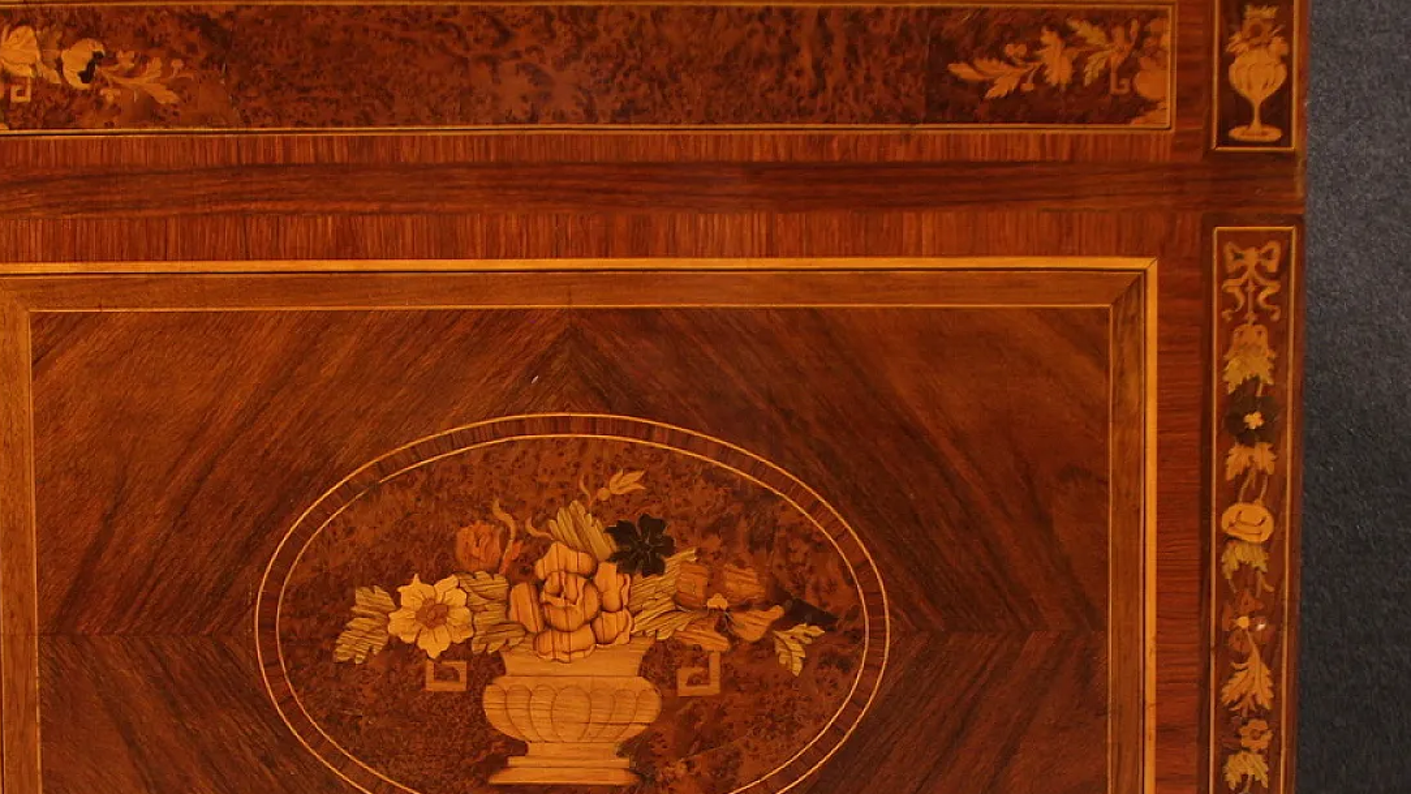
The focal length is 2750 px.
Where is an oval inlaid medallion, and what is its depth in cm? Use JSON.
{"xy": [571, 630], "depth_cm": 141.4}
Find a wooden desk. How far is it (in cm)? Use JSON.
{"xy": [570, 524], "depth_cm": 140.8}
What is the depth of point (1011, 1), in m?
1.380
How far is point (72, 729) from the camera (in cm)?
141.7
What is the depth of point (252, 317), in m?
1.395
